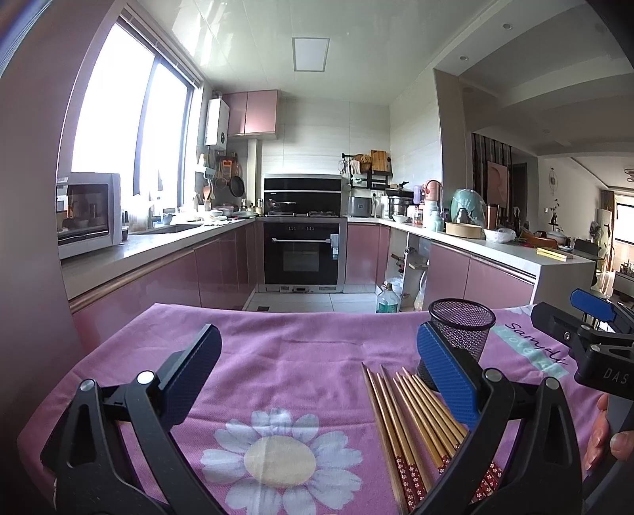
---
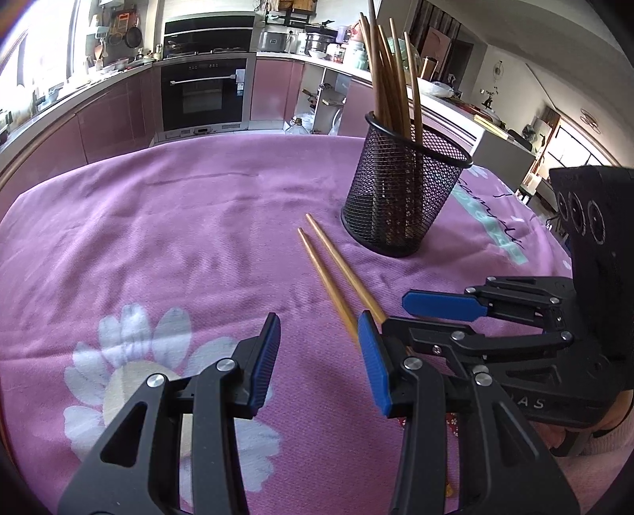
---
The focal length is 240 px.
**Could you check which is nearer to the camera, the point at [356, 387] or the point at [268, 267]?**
The point at [356, 387].

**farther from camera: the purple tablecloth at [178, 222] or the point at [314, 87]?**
The point at [314, 87].

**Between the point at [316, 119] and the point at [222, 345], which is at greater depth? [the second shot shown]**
The point at [316, 119].

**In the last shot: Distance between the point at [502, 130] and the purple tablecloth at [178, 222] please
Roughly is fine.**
About 1.2 m.

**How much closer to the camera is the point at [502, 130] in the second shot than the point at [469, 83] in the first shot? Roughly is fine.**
1.0 m.

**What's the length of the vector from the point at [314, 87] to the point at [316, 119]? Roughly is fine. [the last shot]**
About 0.3 m.

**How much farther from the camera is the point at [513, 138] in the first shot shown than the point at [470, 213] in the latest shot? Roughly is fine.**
2.4 m.

